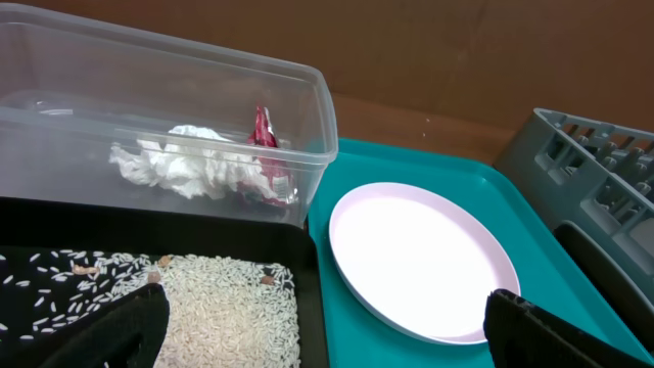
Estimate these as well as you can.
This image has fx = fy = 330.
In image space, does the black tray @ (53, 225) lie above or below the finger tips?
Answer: above
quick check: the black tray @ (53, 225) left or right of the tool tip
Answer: left
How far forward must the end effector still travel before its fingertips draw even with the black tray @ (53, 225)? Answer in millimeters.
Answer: ~127 mm
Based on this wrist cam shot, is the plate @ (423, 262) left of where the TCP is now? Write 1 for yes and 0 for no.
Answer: 0
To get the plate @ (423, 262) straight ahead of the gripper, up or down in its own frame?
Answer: down
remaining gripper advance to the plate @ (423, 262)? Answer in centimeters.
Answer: ~18.4 cm
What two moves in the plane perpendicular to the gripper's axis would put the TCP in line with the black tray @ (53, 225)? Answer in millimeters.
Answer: 196 mm to the left / 57 mm down
